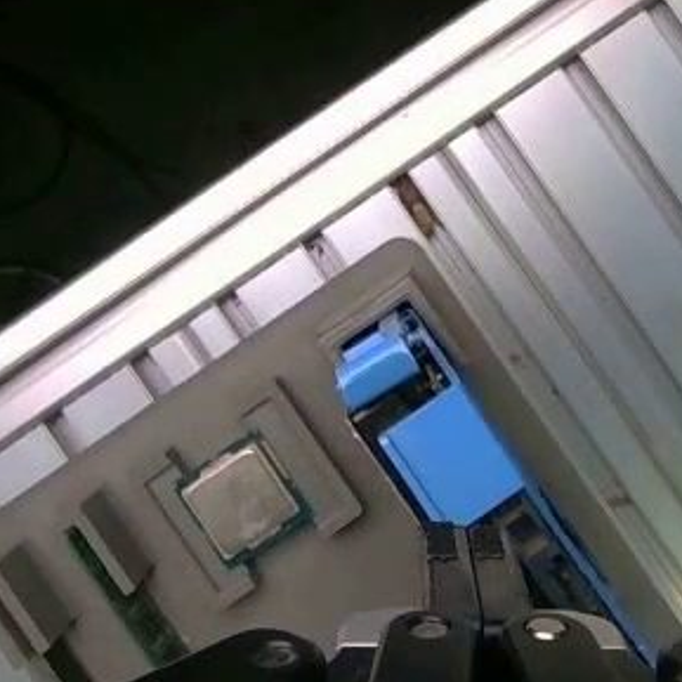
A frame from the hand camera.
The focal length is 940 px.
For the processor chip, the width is three centimetres.
